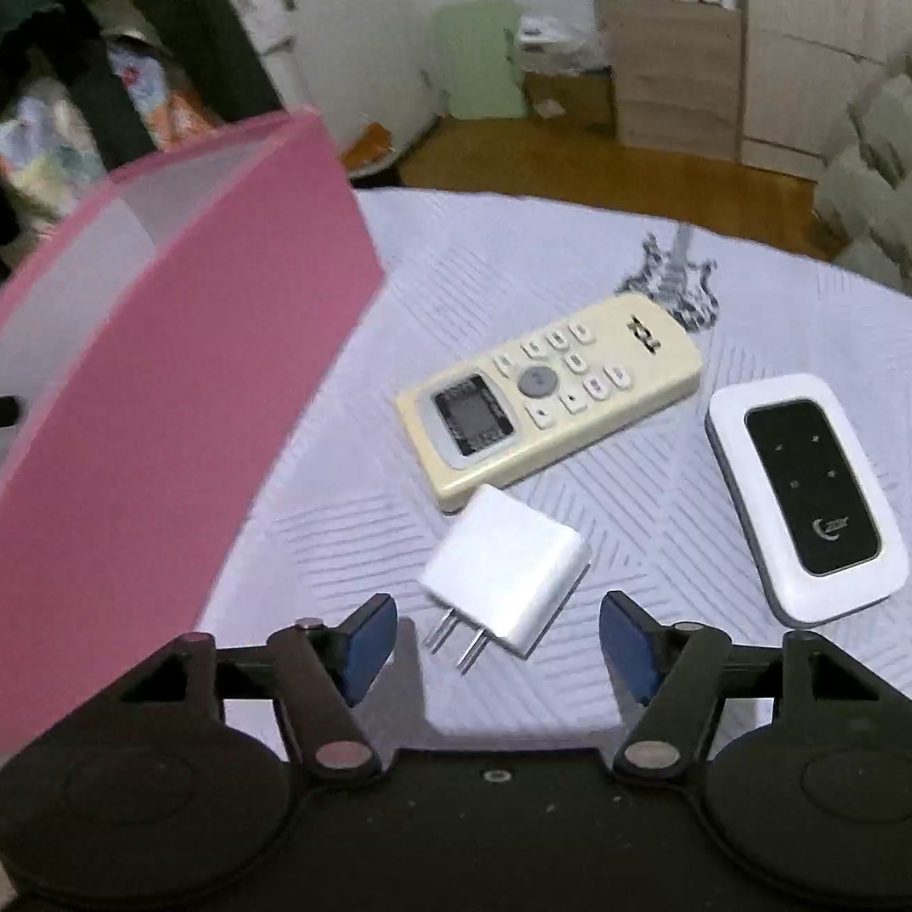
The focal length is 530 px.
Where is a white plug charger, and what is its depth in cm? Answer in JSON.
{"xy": [511, 586], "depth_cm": 15.6}
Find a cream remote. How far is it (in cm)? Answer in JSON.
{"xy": [553, 393], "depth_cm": 19.6}
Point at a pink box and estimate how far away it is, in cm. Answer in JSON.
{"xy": [174, 436], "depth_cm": 16.0}
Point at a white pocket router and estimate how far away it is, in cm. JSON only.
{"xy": [809, 499], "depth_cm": 16.0}
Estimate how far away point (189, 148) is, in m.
0.208
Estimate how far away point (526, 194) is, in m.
1.489
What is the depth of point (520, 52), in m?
1.429
